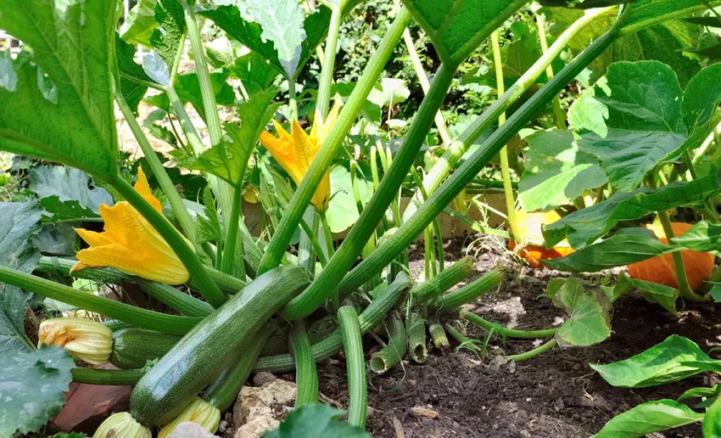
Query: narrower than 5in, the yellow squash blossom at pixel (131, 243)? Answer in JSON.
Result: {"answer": true}
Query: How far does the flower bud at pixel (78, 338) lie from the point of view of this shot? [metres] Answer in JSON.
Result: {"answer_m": 0.917}
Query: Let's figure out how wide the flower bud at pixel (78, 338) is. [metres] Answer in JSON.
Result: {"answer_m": 0.040}
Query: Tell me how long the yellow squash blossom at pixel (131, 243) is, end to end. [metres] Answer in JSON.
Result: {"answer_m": 0.128}
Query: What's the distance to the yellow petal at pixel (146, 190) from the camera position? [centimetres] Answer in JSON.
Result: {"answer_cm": 98.8}
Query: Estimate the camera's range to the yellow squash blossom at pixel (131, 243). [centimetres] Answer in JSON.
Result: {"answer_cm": 93.2}
